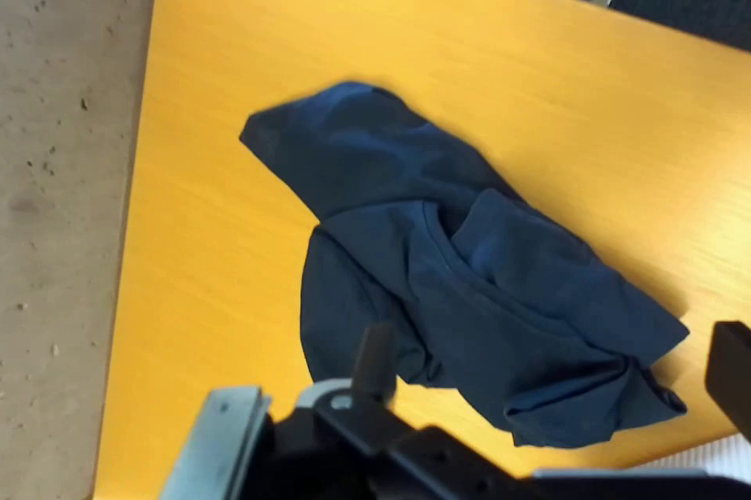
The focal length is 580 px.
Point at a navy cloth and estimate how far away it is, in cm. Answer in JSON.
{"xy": [459, 275], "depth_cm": 43.8}
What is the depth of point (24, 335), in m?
0.570
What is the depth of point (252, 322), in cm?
60.5
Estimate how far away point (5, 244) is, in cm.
51.3
